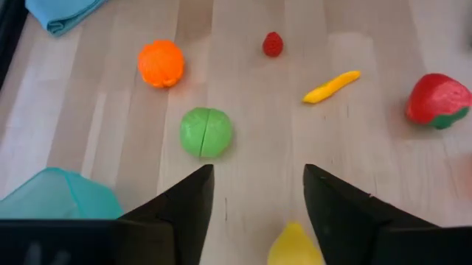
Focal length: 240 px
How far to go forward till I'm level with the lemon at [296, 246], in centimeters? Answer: 4 centimeters.
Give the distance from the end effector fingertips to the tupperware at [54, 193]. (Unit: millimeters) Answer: 179 millimeters.
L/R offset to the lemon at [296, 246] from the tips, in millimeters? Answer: 33 millimeters right.
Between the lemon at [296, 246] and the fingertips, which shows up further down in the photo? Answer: The lemon at [296, 246].
